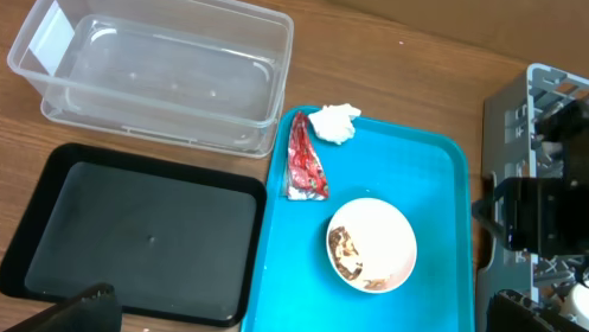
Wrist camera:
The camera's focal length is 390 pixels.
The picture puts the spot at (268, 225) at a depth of 51.3 centimeters.
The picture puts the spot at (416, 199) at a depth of 57.3 centimeters.
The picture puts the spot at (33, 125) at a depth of 51.7 centimeters.
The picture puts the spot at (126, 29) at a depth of 59.0 centimeters.
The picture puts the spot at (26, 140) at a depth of 50.8 centimeters.
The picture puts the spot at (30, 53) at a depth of 46.6 centimeters.
